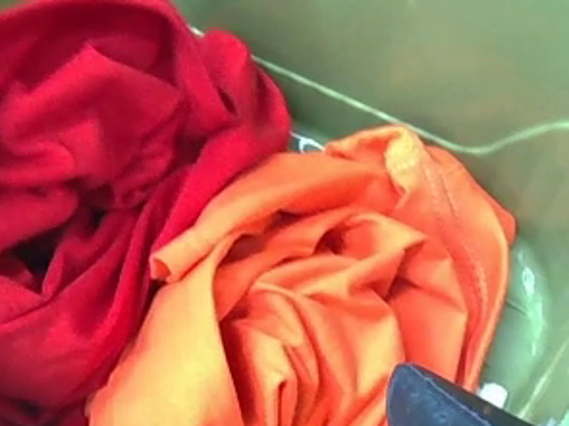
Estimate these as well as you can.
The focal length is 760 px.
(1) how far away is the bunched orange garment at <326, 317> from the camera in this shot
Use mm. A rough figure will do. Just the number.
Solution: 296
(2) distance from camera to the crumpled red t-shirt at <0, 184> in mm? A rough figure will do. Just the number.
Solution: 260
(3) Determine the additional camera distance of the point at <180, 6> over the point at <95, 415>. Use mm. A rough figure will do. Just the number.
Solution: 152
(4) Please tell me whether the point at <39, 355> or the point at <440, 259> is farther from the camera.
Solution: point at <440, 259>
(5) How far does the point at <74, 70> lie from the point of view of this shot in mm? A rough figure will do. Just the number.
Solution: 269
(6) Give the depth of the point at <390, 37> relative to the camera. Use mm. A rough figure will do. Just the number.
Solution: 345
